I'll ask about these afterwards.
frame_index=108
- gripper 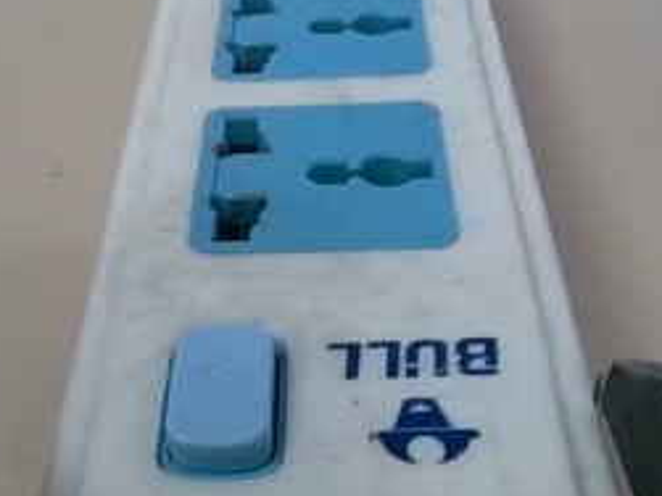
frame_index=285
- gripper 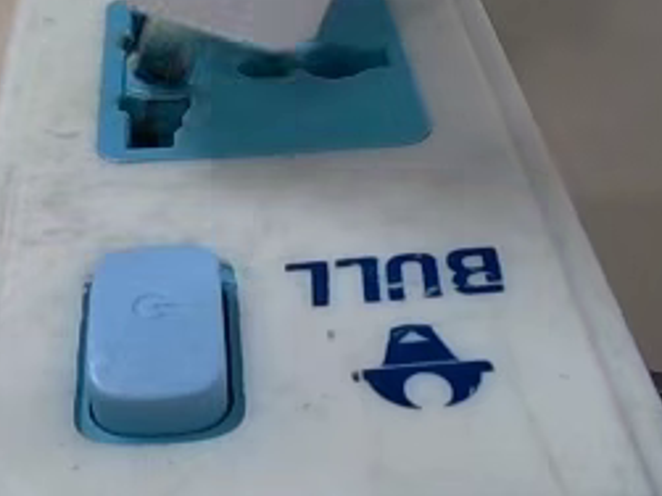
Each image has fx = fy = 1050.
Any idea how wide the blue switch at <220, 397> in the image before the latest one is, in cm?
1.3 cm.
